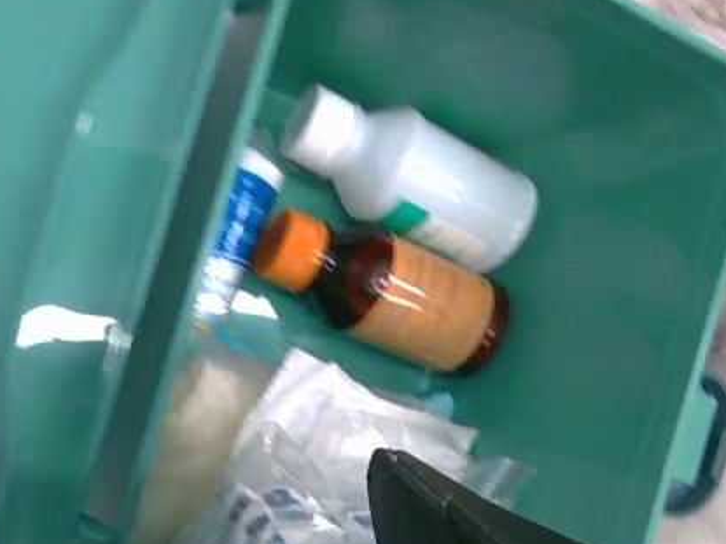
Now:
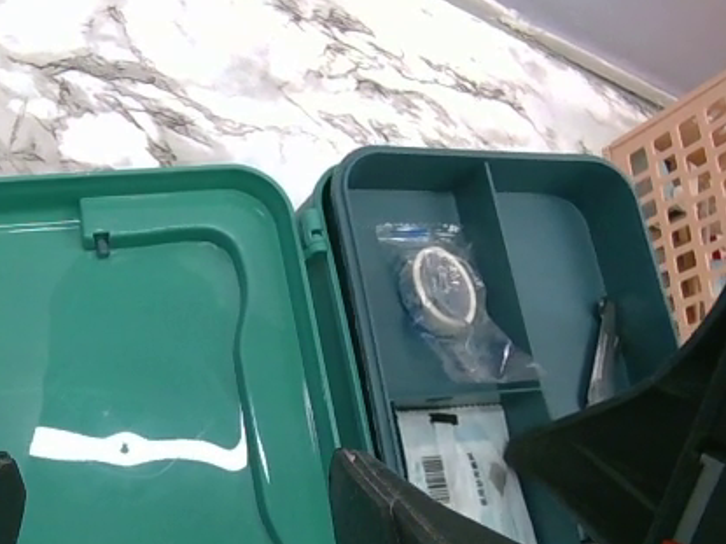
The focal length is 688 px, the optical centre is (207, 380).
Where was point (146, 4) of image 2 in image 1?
out of view
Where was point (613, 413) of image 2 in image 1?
moved
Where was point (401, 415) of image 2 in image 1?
moved
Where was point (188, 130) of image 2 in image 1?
out of view
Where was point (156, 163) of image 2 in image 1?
out of view
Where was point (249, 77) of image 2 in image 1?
out of view
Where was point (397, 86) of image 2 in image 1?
out of view
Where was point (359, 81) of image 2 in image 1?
out of view
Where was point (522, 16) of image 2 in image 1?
out of view
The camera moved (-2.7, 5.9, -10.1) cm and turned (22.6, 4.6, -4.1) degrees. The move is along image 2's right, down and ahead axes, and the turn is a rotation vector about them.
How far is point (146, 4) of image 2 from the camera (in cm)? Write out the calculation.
Match in image 1: out of view, so can't triangulate
Depth: about 43.7 cm
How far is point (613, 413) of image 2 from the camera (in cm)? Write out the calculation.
Match in image 1: it moved, so can't triangulate
Depth: about 23.8 cm
